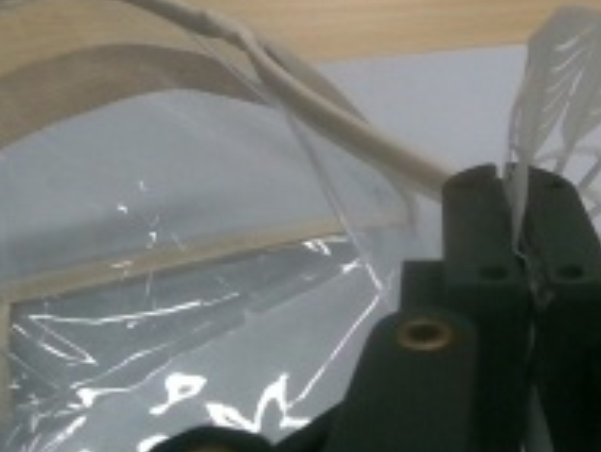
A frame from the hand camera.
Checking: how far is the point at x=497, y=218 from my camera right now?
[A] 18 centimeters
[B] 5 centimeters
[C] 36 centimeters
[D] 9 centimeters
[D]
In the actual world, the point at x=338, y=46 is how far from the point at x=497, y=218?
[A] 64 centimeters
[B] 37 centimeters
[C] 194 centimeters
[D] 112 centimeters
[B]
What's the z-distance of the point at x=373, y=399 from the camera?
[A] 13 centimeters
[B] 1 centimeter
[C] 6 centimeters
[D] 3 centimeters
[C]
